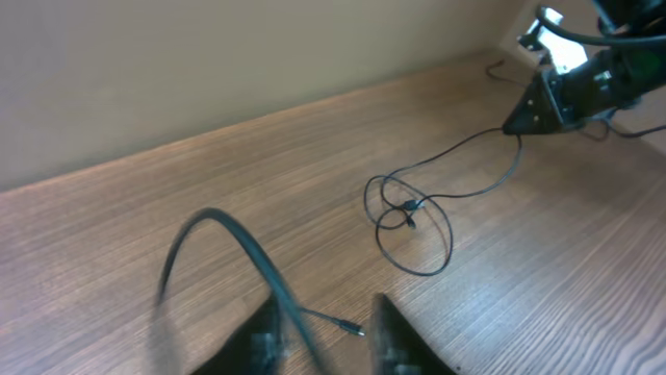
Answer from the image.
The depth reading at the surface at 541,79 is 36.4cm.
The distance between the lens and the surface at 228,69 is 51.8cm.
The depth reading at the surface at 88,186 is 45.8cm.
